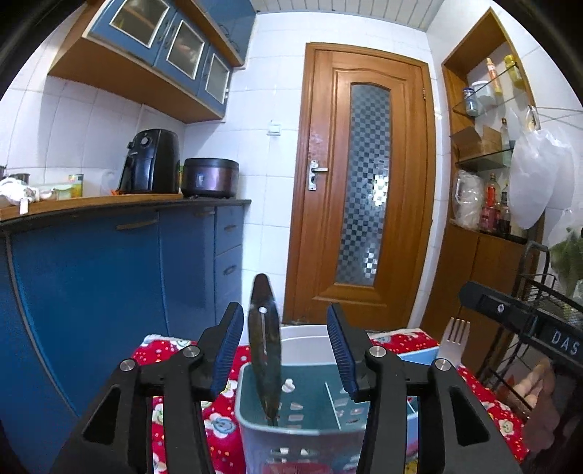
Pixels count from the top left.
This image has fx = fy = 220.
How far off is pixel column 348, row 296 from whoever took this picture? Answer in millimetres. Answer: Approximately 1374 millimetres.
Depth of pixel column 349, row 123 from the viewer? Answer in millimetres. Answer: I'd say 1156 millimetres.
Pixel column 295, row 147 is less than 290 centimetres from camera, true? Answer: yes
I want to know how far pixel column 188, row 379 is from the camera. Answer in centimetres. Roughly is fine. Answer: Depth: 6 centimetres.
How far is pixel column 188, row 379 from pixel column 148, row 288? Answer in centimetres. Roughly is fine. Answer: Approximately 64 centimetres.
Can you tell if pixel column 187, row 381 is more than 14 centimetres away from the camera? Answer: no
